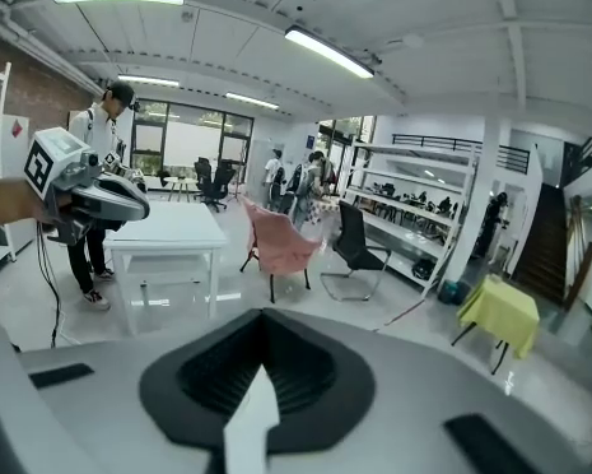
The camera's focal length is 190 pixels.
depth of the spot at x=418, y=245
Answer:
2.37m.
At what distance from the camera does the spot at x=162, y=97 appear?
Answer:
3.25m.
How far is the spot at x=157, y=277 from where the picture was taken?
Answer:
0.82m.
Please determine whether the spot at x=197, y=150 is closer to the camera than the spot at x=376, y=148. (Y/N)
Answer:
N.
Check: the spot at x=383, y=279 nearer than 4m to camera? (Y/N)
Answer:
Y.
